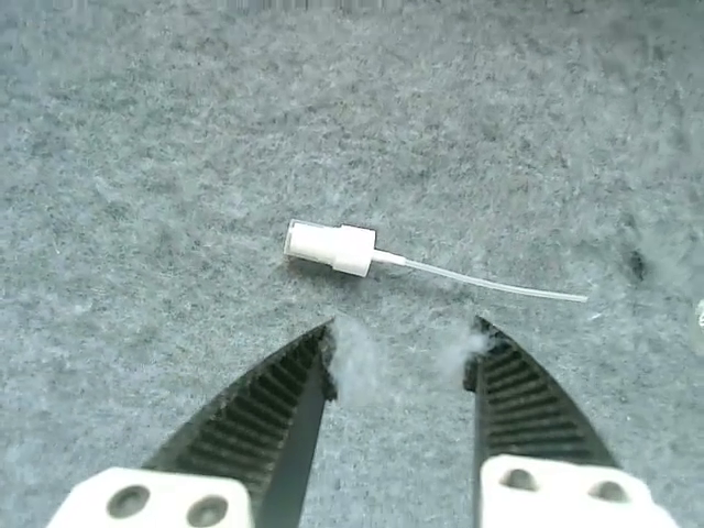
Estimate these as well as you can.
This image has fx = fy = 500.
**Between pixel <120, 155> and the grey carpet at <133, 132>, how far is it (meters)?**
0.013m

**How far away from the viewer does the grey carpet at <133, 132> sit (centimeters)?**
24.4cm

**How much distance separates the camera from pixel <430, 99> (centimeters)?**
27.1cm

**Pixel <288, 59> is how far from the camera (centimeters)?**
26.0cm

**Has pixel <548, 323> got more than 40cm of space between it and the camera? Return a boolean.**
False

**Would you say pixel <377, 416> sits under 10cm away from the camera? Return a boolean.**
False

